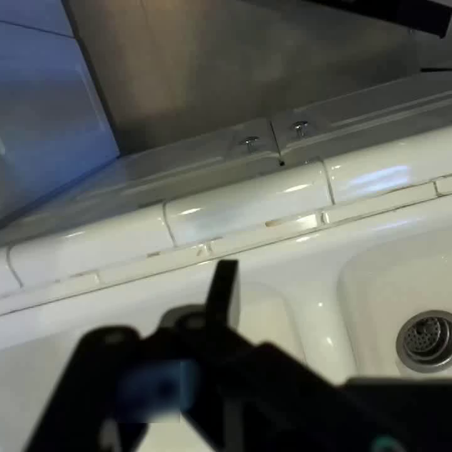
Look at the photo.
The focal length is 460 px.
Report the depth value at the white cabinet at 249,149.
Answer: ~0.654 m.
